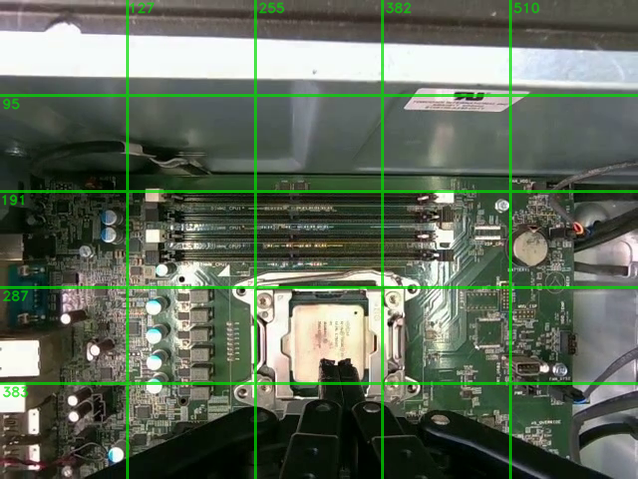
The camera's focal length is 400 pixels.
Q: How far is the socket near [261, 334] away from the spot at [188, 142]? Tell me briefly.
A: Best guess: 0.106 meters.
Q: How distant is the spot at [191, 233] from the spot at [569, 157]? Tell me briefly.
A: Close to 0.189 meters.
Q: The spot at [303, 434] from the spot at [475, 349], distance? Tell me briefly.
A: About 0.164 meters apart.
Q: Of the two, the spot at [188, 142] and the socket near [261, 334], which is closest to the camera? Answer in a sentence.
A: It's the spot at [188, 142].
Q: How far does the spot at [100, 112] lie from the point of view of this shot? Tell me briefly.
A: Close to 0.132 meters.
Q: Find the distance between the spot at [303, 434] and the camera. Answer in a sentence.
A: That's 0.094 meters.
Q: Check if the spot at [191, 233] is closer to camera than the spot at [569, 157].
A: no
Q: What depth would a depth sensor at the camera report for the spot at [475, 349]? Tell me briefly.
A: Roughly 0.226 meters from the viewpoint.
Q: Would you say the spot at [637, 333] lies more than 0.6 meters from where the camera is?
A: no
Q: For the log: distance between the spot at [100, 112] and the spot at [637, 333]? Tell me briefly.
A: About 0.315 meters.
